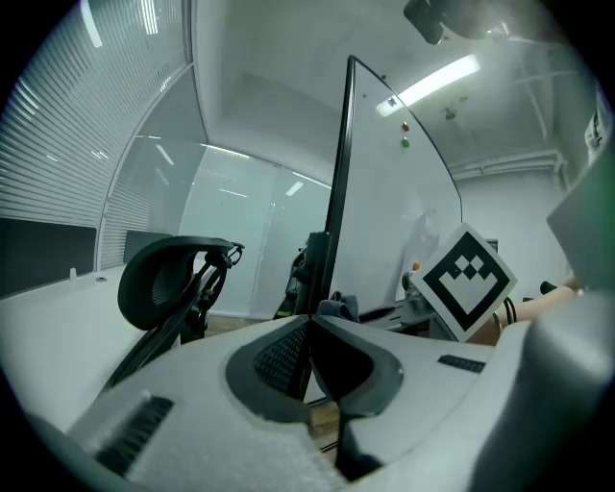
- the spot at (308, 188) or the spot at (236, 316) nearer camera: spot at (236, 316)
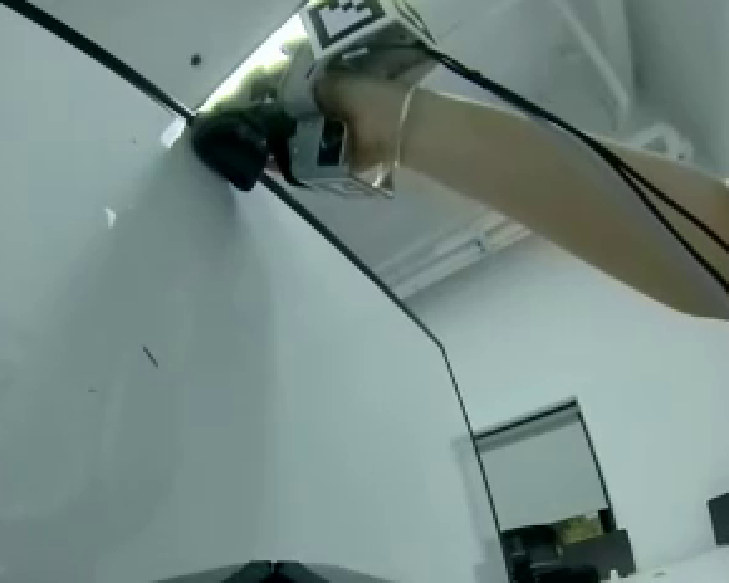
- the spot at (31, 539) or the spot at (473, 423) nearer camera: spot at (31, 539)
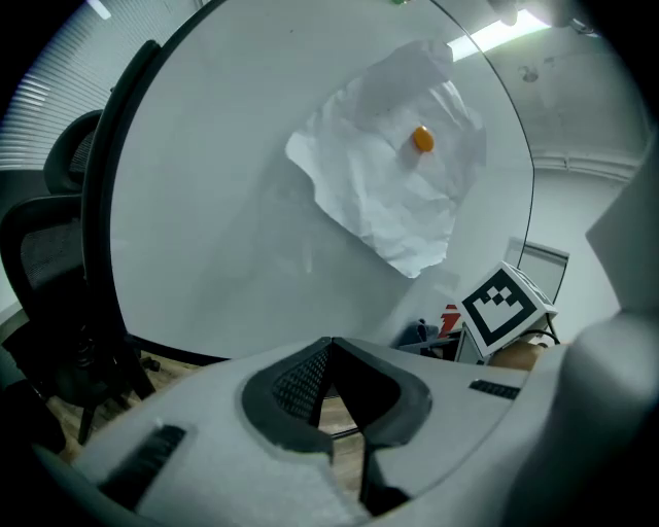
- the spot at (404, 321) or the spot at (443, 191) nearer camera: spot at (443, 191)
